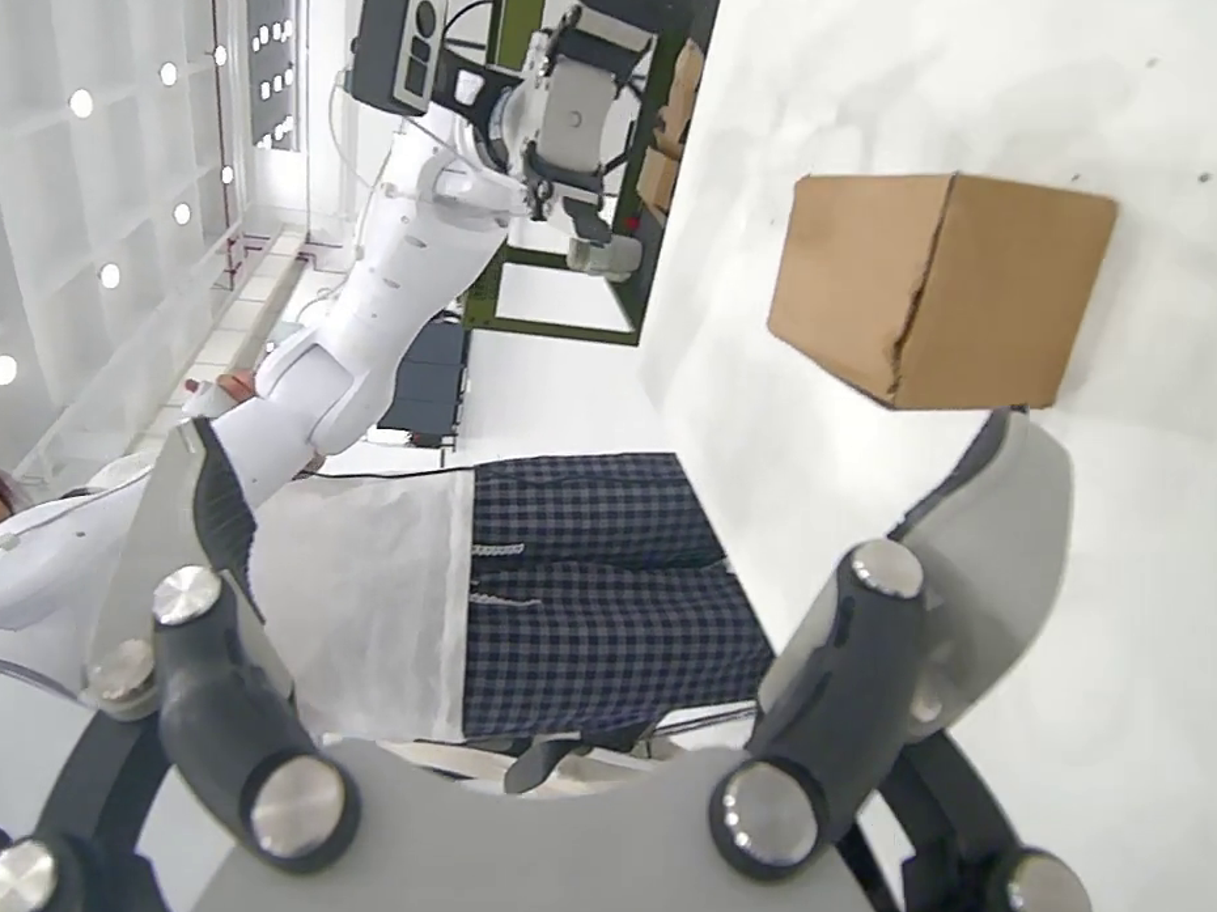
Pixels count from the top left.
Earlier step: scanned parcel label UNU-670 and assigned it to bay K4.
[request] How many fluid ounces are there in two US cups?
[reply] Two US cups hold 16 US fluid ounces.
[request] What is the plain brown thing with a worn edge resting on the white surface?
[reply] A cardboard box.
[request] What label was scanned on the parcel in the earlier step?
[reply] The scanned parcel label was UNU-670.
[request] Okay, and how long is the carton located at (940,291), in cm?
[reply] 12.5 centimeters
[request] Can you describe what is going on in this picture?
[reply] In a sideways view, an open robot gripper is near a box on a white surface, with a white robot arm and a person in checked shorts nearby in a bright indoor space.
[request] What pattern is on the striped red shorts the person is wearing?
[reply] The shorts are not striped red; they are dark blue and grey with a checked pattern.
